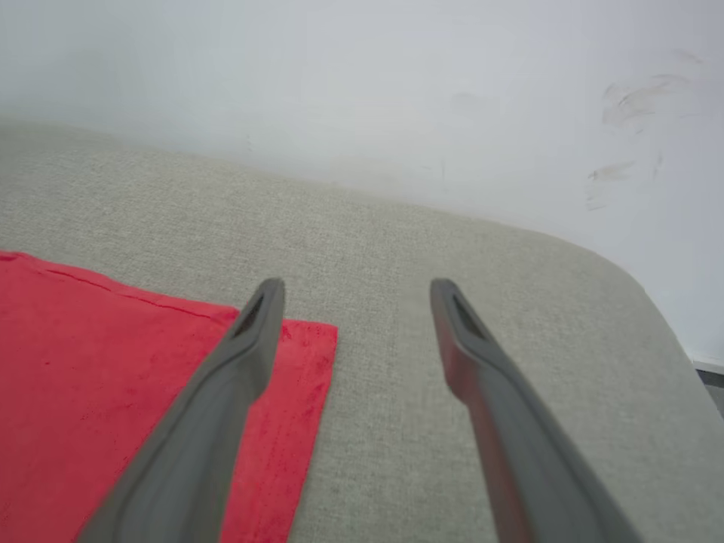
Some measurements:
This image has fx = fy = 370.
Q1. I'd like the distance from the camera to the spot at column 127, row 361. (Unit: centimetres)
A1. 18.3

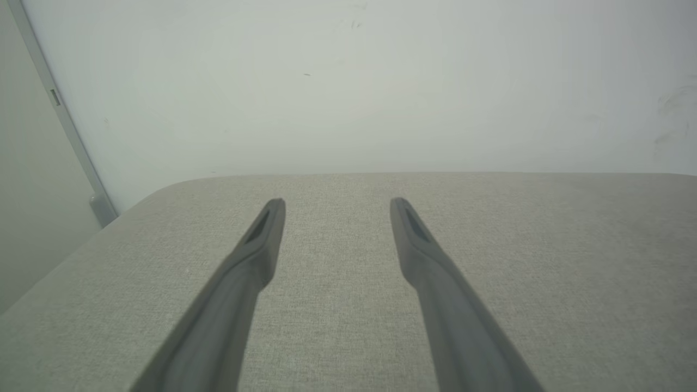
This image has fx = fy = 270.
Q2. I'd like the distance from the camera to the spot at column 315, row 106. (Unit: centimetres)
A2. 60.7

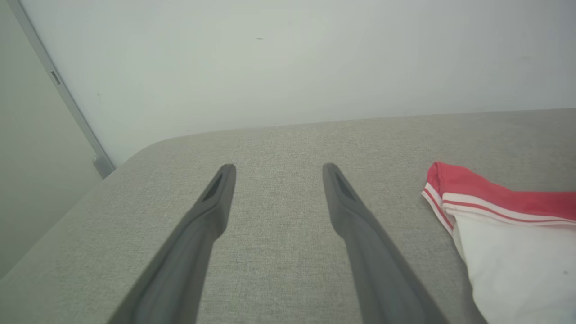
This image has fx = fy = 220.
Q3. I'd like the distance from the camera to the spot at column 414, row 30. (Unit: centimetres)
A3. 49.7

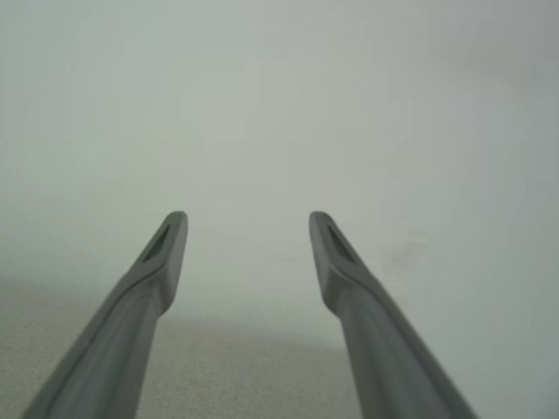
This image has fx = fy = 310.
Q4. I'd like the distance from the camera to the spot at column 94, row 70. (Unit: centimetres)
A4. 49.3

